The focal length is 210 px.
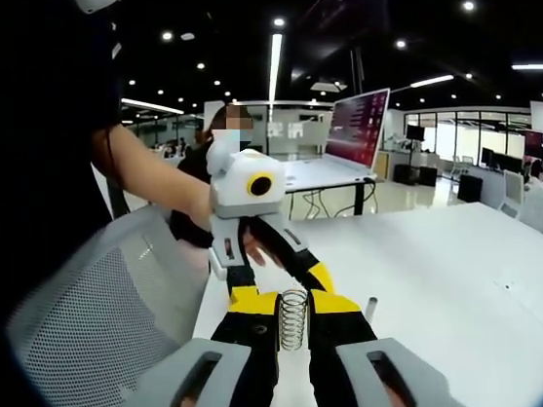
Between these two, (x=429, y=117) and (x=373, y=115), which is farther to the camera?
(x=429, y=117)

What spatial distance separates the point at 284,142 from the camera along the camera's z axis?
16.797 feet

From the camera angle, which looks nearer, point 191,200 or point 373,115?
point 191,200

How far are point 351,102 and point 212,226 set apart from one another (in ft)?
2.094

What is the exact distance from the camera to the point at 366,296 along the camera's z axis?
295mm

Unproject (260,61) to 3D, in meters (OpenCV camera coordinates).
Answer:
(-0.269, -2.850, 3.463)

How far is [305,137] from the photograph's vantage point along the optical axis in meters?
4.996

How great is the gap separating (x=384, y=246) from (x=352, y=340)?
45.9 cm

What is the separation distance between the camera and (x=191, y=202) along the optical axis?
0.852 ft

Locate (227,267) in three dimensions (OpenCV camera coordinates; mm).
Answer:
(-41, 58, 181)

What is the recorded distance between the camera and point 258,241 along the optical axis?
0.243 meters

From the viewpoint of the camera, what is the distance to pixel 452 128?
3.572 metres

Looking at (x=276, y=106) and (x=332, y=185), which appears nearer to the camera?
(x=332, y=185)

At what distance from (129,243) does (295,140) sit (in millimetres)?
5168

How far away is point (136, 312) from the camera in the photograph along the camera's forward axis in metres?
0.191

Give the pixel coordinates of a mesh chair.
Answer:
(95, 295)

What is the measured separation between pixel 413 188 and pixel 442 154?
64.13 inches

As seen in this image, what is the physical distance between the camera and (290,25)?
81.42 inches
